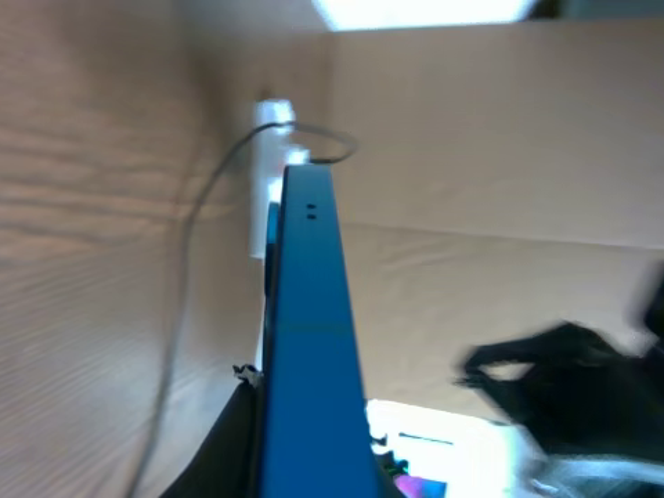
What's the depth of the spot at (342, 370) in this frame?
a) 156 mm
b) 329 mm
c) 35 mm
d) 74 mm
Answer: d
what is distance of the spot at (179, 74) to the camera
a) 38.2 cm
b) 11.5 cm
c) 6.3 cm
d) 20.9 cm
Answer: a
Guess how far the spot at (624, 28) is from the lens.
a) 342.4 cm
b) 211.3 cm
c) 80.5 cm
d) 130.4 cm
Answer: c
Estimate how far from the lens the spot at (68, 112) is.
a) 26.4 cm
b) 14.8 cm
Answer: a
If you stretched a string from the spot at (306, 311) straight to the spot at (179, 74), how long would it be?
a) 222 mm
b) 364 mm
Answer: b
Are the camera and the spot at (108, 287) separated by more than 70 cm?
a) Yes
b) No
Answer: b
